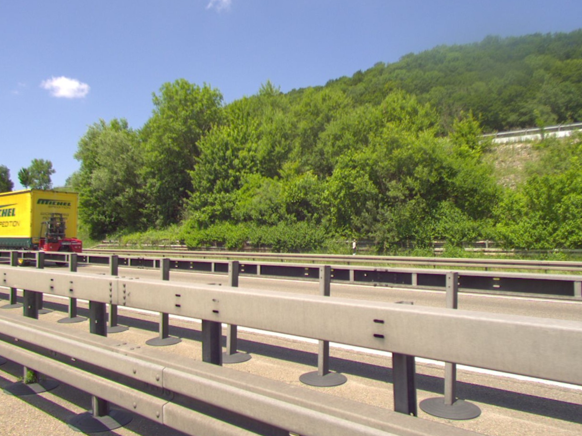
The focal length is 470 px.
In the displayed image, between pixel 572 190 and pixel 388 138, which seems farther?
pixel 388 138

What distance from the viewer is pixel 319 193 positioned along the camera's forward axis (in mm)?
27075

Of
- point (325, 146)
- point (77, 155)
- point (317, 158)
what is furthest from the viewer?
point (77, 155)

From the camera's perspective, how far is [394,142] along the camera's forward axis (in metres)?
27.2

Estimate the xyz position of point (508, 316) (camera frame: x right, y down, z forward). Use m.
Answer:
(4.15, 1.84, 9.21)

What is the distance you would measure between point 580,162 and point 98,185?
108ft

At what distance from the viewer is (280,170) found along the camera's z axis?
110 feet

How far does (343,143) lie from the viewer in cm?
2905

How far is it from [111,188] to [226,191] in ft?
39.9

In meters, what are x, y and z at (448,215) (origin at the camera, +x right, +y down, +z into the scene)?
(7.48, -0.12, 22.97)

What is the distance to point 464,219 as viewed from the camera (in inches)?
893

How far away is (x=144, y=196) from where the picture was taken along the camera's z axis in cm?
3988

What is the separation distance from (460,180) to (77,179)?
38.1 meters

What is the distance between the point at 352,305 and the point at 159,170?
31049mm

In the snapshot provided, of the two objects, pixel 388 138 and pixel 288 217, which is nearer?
pixel 388 138

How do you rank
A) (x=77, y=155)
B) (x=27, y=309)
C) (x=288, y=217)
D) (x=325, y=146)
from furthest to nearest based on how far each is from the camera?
(x=77, y=155), (x=325, y=146), (x=288, y=217), (x=27, y=309)

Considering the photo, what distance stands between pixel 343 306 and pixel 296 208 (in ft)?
57.8

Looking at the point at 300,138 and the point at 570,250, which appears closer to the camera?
the point at 570,250

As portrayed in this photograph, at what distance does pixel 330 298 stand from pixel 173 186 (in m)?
27.9

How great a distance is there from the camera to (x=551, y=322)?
8488mm

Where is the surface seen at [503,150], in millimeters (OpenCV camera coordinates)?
(14506, -4465, 33210)

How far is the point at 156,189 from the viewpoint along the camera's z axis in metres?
37.3

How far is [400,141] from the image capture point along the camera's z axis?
24.2m
